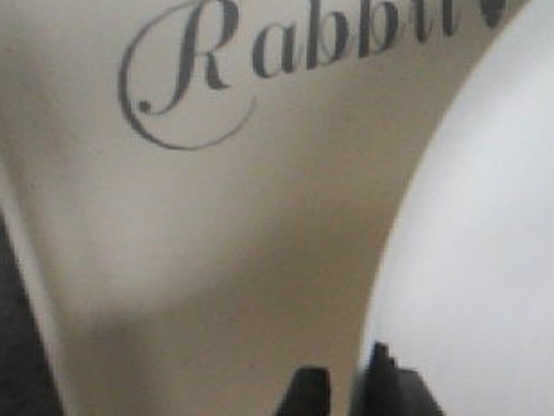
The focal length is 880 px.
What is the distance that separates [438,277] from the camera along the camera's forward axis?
0.152 metres

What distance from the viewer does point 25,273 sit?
0.164 m

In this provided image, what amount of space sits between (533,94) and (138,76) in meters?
0.080

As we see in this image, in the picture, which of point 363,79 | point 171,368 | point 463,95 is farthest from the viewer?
point 363,79

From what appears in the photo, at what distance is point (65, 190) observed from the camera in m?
0.176

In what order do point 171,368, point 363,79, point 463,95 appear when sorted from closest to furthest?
point 463,95 < point 171,368 < point 363,79

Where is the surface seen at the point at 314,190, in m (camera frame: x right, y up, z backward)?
(0.008, 0.004, -0.186)

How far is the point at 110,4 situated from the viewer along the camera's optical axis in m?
0.187

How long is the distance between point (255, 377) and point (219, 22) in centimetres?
7.6

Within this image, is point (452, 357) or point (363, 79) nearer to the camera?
point (452, 357)

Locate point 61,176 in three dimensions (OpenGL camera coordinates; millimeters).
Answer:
(-42, 6, -177)

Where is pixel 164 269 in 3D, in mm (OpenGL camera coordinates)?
(-22, -12, -177)

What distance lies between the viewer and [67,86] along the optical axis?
0.181m

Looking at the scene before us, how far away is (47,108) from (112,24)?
0.023 metres

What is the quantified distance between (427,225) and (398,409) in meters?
0.053

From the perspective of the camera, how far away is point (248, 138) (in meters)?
0.186

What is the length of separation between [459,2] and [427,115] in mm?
30

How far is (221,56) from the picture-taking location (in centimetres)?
19.0

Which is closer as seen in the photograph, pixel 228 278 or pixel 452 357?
pixel 452 357

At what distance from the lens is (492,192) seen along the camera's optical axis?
0.509 ft

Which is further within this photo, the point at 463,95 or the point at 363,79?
the point at 363,79

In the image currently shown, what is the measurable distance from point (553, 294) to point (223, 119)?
0.076m

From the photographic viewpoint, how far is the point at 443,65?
20.0cm
